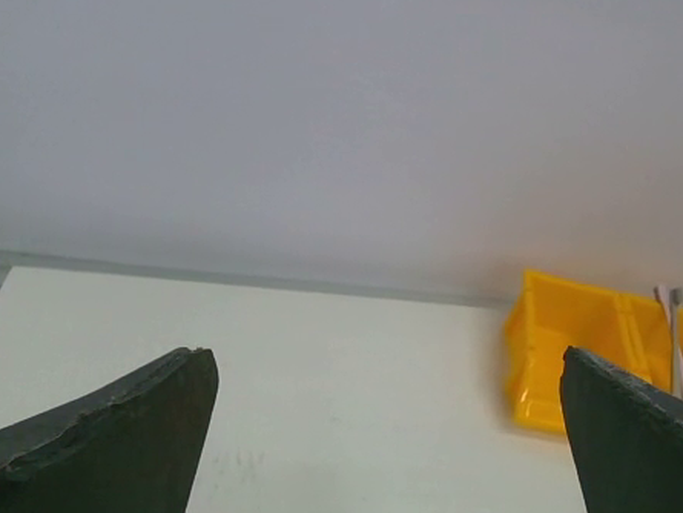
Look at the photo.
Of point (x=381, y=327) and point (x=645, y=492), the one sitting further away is point (x=381, y=327).
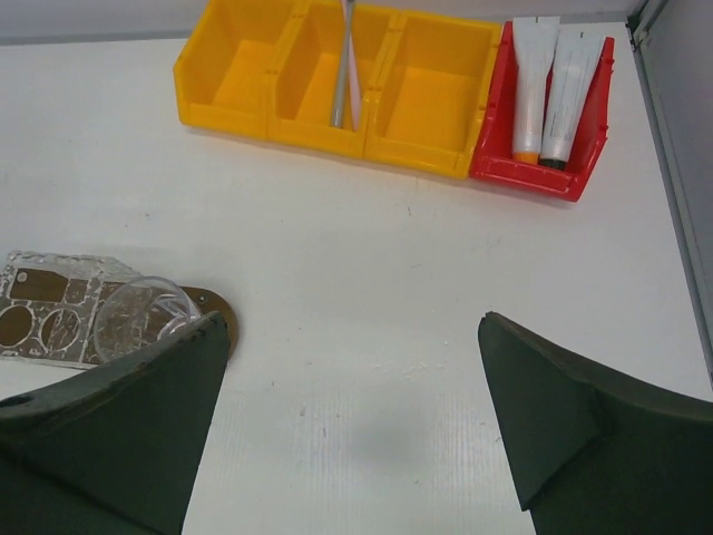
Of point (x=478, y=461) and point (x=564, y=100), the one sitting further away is point (x=564, y=100).
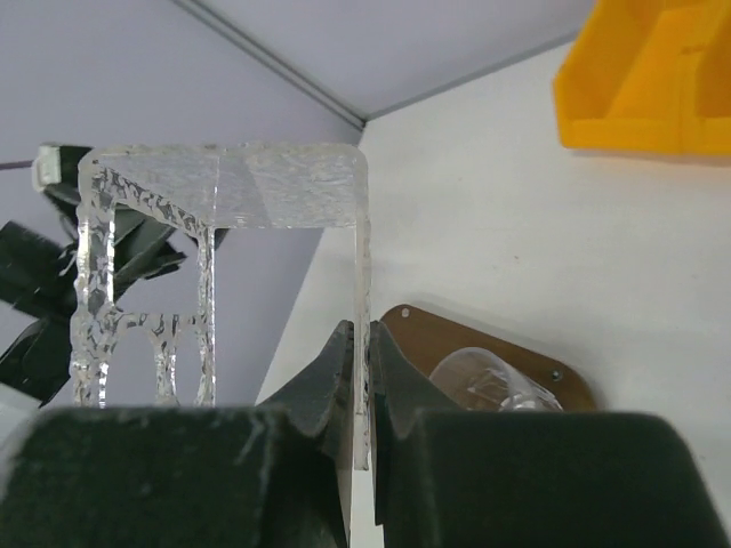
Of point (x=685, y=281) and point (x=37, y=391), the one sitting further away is point (x=37, y=391).
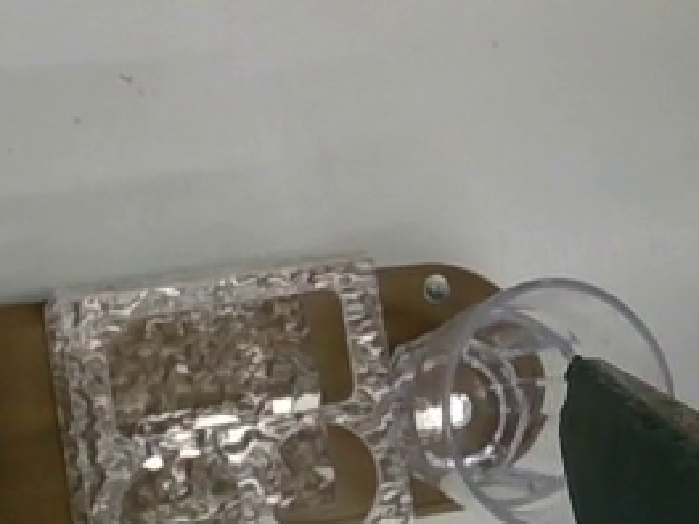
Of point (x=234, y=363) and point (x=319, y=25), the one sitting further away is point (x=319, y=25).
